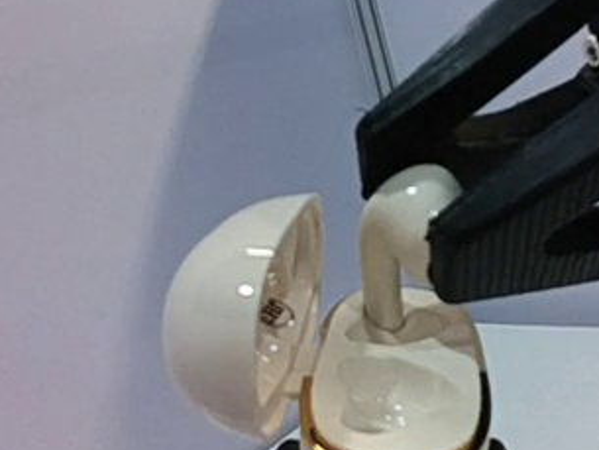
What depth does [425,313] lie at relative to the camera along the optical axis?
0.094 metres

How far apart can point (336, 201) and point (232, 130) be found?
0.207 metres

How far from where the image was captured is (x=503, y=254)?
3.15 inches

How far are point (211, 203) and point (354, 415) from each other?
0.728 meters

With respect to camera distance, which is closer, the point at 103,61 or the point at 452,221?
the point at 452,221

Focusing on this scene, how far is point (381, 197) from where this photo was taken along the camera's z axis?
0.301 ft

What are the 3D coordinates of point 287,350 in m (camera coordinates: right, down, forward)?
(-0.002, 0.016, 0.085)

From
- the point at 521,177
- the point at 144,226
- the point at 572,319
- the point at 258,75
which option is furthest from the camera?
the point at 572,319

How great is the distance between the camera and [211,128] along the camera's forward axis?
31.23 inches

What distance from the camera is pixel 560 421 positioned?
2.256 feet

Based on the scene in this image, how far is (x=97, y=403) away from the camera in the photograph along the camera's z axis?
0.677 meters

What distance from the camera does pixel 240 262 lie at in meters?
0.083

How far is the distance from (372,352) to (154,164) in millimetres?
678

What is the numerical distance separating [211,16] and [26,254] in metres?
0.368

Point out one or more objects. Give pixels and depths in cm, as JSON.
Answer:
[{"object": "white charging case", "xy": [389, 445], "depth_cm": 7.0}]

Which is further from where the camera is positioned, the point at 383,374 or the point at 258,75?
the point at 258,75

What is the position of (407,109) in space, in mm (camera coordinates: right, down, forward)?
(15, -16, 90)

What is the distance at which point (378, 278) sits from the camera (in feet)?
0.302
